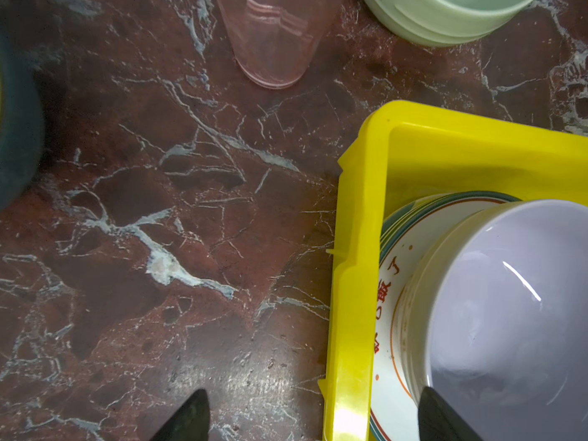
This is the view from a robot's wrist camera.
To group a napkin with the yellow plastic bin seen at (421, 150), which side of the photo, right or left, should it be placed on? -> Right
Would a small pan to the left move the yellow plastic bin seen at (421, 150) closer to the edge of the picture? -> Yes
